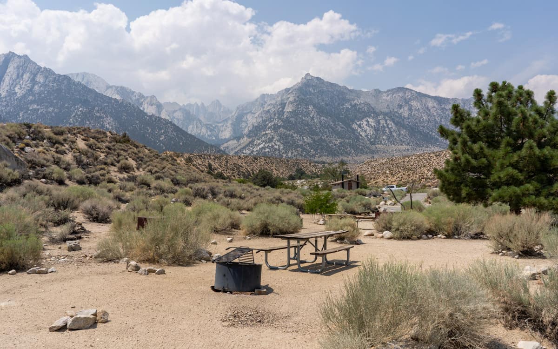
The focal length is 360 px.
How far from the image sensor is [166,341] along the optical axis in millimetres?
4152

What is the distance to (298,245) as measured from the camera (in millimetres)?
8703

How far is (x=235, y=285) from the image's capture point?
6.38 m

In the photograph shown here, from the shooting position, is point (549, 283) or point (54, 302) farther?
point (54, 302)

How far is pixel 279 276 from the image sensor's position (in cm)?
789

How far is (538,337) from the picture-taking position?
425 cm

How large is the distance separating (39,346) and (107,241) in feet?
16.7

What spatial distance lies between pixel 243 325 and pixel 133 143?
42.3 m

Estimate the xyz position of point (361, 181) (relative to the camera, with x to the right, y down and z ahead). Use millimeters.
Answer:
(13637, 1120, 59000)

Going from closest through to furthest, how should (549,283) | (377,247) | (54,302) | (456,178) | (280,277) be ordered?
1. (549,283)
2. (54,302)
3. (280,277)
4. (377,247)
5. (456,178)

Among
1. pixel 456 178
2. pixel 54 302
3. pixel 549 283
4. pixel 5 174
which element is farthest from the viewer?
pixel 5 174

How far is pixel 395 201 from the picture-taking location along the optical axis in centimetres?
3259

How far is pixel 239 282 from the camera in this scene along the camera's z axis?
251 inches

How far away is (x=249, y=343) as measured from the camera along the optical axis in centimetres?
416

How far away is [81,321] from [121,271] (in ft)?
10.3

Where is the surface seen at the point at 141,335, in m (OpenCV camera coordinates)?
(-1.67, 1.95, 4.30)

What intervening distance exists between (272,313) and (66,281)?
401cm

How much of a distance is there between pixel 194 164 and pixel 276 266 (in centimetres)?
5418

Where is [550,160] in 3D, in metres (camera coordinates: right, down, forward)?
(9.03, -0.47, 11.81)

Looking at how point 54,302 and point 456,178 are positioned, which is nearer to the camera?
point 54,302

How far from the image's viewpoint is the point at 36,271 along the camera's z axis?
7.07 m

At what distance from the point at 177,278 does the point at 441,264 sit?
5850mm
